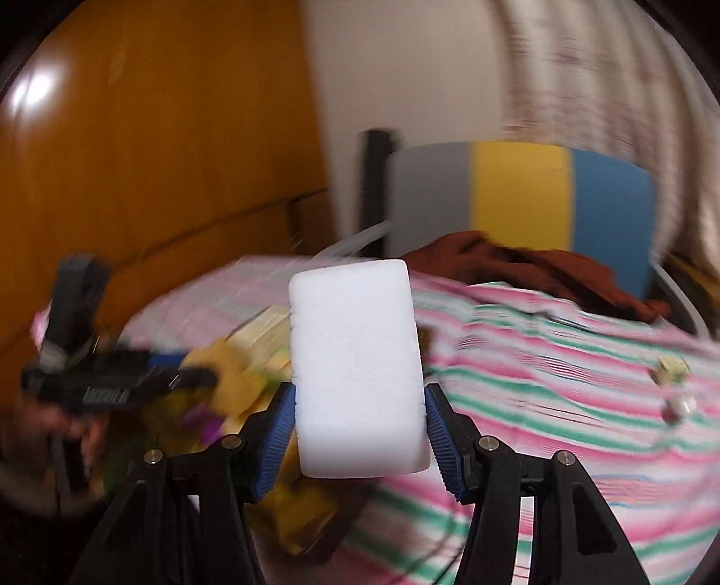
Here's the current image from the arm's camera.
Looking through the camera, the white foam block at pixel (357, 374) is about 0.108 m away.
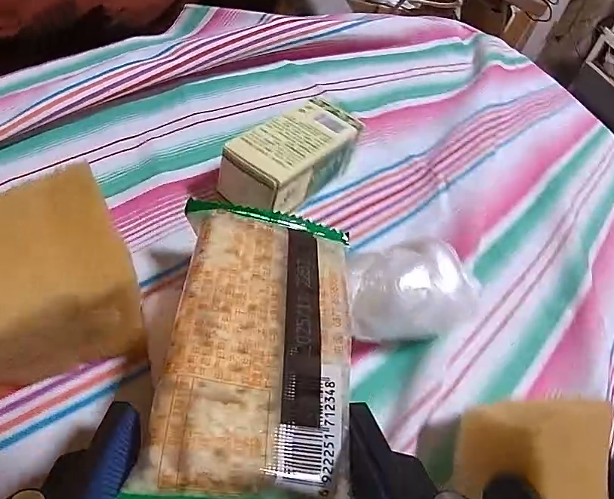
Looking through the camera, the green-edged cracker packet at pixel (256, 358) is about 0.107 m away.
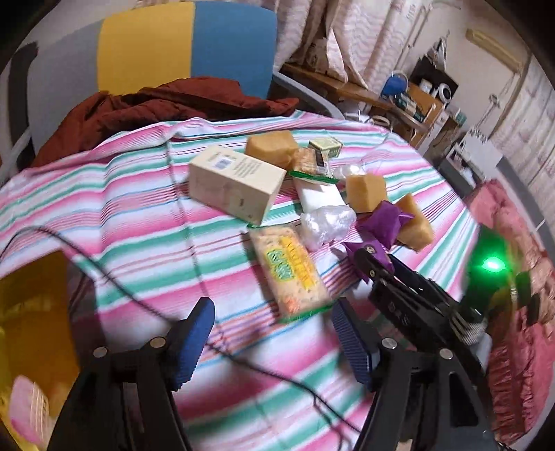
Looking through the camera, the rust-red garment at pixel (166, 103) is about 0.360 m away.
